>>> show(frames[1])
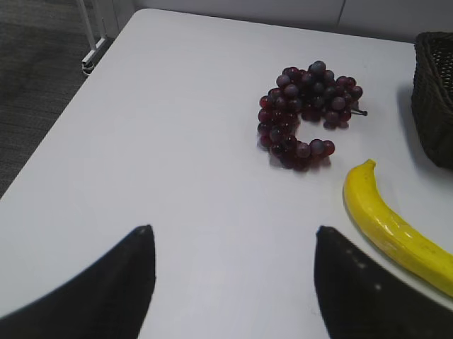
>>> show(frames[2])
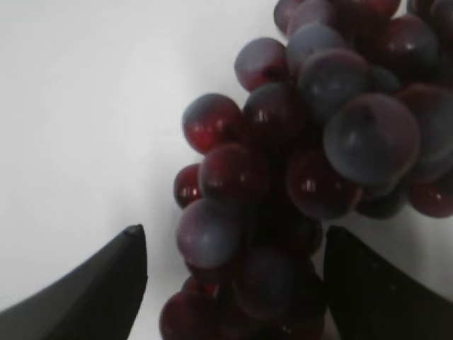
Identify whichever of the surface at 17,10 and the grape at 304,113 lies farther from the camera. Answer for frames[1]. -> surface at 17,10
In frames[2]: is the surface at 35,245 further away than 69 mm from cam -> Yes
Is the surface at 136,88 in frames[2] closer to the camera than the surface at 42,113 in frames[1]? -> Yes
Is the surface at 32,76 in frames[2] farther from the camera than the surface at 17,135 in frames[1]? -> No
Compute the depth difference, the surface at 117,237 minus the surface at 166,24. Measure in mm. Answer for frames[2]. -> -38
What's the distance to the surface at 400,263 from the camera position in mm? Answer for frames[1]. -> 348
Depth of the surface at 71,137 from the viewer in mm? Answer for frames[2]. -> 156
